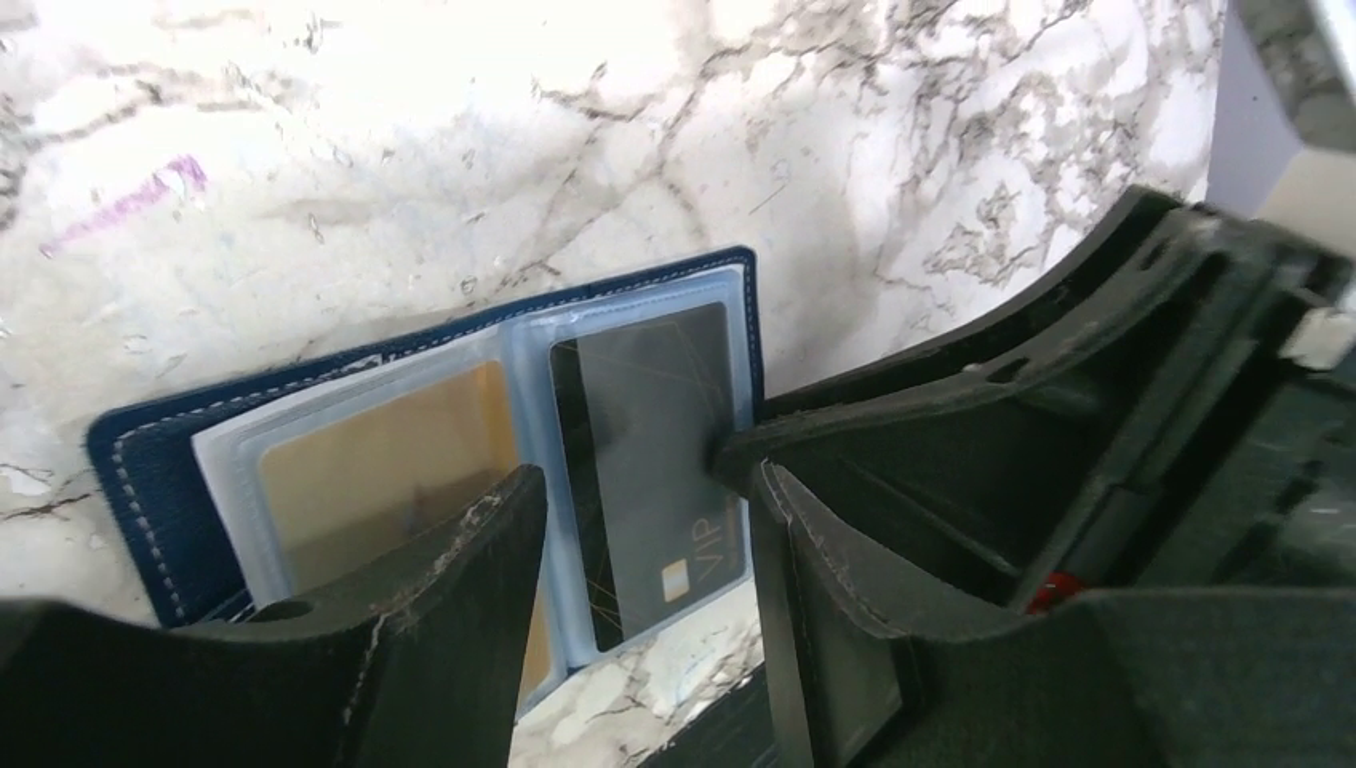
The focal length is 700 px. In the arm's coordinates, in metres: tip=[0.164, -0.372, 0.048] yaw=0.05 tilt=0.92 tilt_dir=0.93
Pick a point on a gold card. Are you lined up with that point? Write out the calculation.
Gold card: at (387, 471)
Spot straight below the gripper: (586, 452)
Offset right in the picture ≈ -0.047 m
Offset up in the picture ≈ 0.006 m (measured parallel to the ground, though from here the point appears below the landing spot)
Picture right, in the arm's axes = (cos(yaw), sin(yaw)) = (cos(0.05), sin(0.05)) = (0.999, 0.050)
Picture up, in the arm's axes = (-sin(yaw), cos(yaw)) = (-0.050, 0.999)
Move = offset right × picture right + offset up × picture up = -0.047 × (0.999, 0.050) + 0.006 × (-0.050, 0.999) = (-0.047, 0.004) m
Goal = tip + move = (0.164, -0.372) + (-0.047, 0.004) = (0.117, -0.368) m
Distance to move = √((-0.047)² + 0.004²) = 0.047 m
Lined up (within 0.02 m)? 0.047 ≥ 0.02, so no
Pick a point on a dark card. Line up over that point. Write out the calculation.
Dark card: at (637, 375)
Spot straight below the gripper: (586, 452)
Offset right in the picture ≈ 0.015 m
Offset up in the picture ≈ 0.017 m
Picture right, in the arm's axes = (cos(yaw), sin(yaw)) = (cos(0.05), sin(0.05)) = (0.999, 0.050)
Picture up, in the arm's axes = (-sin(yaw), cos(yaw)) = (-0.050, 0.999)
Move = offset right × picture right + offset up × picture up = 0.015 × (0.999, 0.050) + 0.017 × (-0.050, 0.999) = (0.014, 0.018) m
Goal = tip + move = (0.164, -0.372) + (0.014, 0.018) = (0.178, -0.354) m
Distance to move = √(0.014² + 0.018²) = 0.023 m
Lined up to begin with (within 0.02 m)? 0.023 ≥ 0.02, so no
